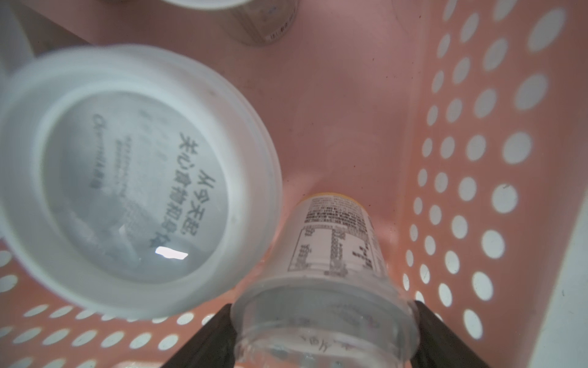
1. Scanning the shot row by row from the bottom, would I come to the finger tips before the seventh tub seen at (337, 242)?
Yes
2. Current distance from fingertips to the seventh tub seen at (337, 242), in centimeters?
About 3.3 centimeters
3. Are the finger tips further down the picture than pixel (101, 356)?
No
